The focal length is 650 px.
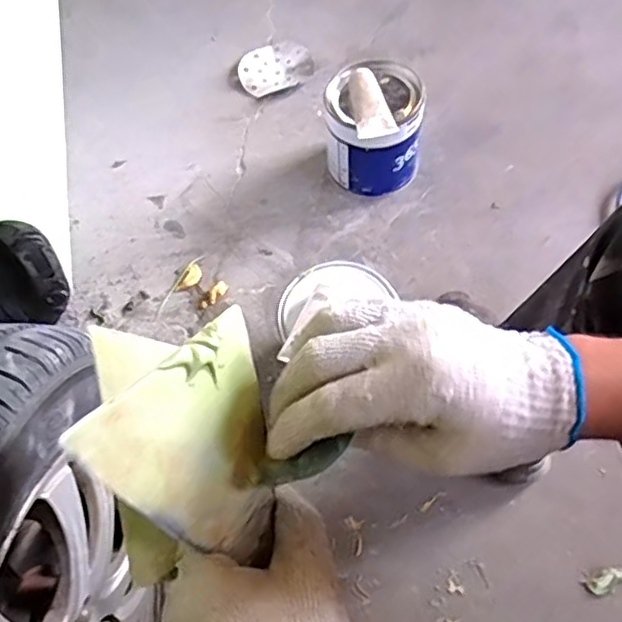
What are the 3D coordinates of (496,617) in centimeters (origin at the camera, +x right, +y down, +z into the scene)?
(21.6, 35.7, 75.3)

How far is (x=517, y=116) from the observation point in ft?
3.636

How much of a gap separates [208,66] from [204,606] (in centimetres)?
115.2

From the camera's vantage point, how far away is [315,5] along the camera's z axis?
133.9 cm

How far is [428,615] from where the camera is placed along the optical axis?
2.490ft

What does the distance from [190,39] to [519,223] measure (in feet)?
2.521

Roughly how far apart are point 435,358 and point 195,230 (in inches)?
32.25

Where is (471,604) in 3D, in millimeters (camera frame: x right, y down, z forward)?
(189, 345, 760)

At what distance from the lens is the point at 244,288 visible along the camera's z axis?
3.229 ft

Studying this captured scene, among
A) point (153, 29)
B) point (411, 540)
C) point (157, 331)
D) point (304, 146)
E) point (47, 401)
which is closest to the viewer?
point (47, 401)

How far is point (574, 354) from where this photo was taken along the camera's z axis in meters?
0.312

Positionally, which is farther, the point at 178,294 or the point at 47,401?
the point at 178,294

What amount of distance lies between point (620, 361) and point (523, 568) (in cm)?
56.0

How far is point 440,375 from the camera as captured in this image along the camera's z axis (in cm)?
27.7

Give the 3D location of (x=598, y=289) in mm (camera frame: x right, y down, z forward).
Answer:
(210, -16, 472)

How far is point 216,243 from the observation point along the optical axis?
1.033 meters

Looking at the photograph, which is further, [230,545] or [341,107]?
[341,107]

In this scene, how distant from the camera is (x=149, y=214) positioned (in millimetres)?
1071

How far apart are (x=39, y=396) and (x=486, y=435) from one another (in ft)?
0.974

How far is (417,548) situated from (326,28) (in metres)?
0.985

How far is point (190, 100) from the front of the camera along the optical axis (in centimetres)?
121.3

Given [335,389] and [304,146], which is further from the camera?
[304,146]

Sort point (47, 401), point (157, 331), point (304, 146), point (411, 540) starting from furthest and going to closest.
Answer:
point (304, 146), point (157, 331), point (411, 540), point (47, 401)
